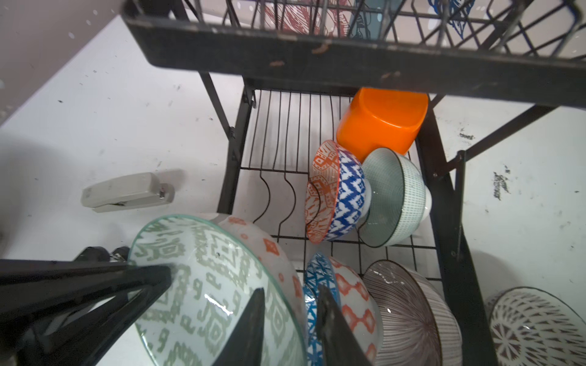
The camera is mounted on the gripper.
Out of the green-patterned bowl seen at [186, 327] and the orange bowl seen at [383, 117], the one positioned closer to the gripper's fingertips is the green-patterned bowl.
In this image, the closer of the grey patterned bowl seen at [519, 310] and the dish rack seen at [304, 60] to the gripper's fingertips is the dish rack.
